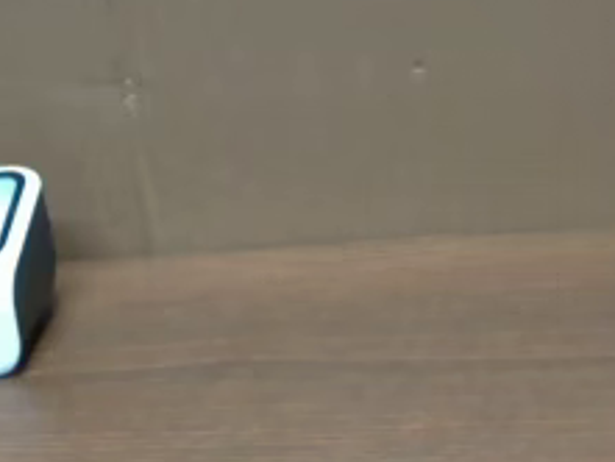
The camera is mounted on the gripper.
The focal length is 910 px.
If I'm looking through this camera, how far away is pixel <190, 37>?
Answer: 590 millimeters
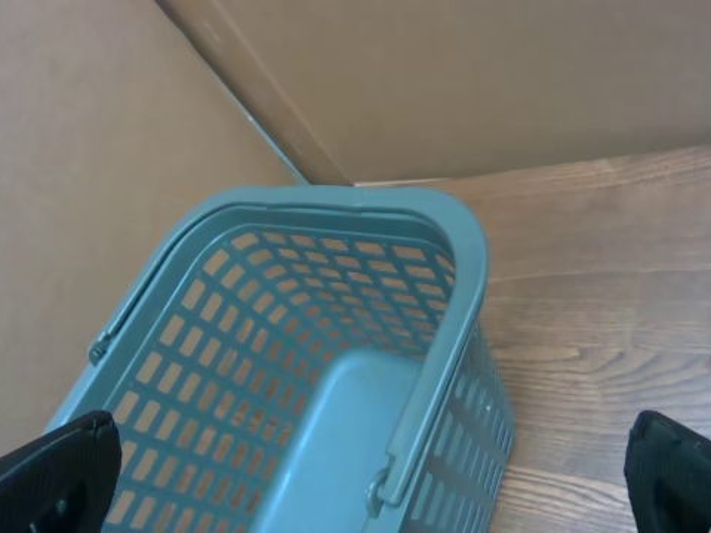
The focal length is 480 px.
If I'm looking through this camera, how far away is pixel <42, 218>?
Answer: 532 millimeters
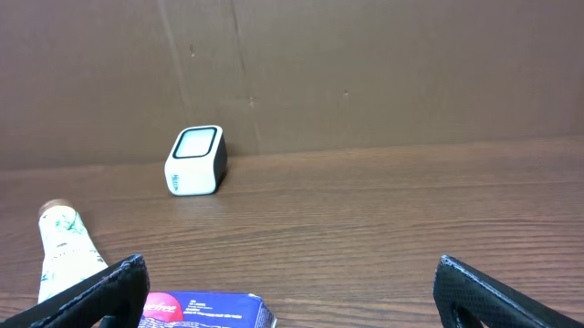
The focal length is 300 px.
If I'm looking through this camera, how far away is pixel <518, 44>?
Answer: 498 millimeters
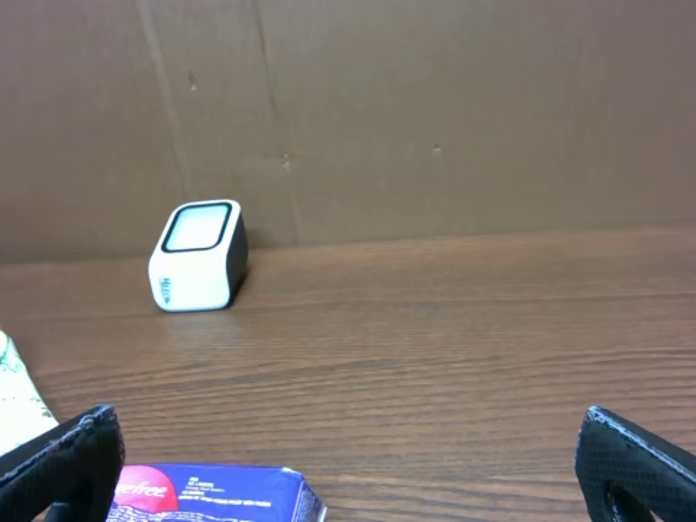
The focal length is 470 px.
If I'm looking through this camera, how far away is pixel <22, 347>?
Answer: 494 millimeters
